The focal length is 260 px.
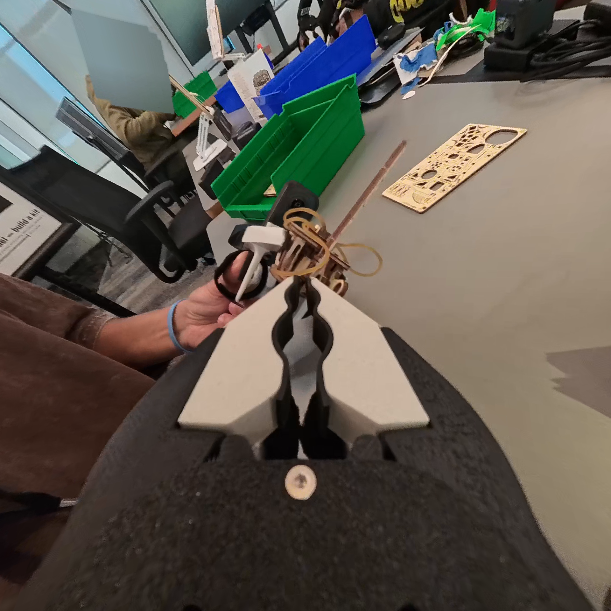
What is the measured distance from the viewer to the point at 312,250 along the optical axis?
0.515 ft

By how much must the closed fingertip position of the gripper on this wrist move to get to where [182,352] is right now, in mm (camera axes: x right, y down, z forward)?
(-152, 73, 167)

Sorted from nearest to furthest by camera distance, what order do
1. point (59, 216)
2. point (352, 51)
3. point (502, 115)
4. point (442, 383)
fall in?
point (442, 383) < point (502, 115) < point (59, 216) < point (352, 51)

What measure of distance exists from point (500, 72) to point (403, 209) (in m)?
0.32

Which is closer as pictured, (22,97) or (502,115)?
(502,115)

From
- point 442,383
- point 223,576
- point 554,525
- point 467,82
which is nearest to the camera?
point 223,576

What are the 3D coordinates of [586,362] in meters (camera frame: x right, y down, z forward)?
(0.205, 0.042, 0.187)

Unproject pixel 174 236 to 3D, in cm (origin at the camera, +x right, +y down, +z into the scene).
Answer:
(-65.7, -34.3, 128.4)

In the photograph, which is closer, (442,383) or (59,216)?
(442,383)

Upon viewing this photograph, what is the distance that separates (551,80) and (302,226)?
0.49 meters

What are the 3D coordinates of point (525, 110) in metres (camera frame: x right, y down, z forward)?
(0.304, -0.269, 0.354)

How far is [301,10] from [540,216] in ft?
4.04

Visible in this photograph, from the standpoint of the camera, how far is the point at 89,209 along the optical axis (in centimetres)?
102.0

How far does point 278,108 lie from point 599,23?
1.962 feet

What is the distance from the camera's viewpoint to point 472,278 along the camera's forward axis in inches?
10.36

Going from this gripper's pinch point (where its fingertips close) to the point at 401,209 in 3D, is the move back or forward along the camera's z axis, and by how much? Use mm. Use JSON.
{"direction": "forward", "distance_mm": 217}

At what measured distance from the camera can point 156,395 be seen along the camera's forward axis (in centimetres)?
7.1

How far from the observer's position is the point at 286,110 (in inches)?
24.07

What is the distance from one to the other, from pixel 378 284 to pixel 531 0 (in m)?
0.45

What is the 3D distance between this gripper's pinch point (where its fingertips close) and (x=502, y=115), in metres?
0.45

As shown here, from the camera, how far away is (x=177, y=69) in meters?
3.79

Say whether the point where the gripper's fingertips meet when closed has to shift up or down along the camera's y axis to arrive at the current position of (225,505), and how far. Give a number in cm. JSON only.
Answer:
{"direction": "down", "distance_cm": 5.1}

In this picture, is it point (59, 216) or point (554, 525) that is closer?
point (554, 525)

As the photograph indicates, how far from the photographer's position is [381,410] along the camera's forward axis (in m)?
0.07

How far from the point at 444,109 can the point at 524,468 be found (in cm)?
54.3

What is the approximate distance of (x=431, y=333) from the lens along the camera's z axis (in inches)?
9.98

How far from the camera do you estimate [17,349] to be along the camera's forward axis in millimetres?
221
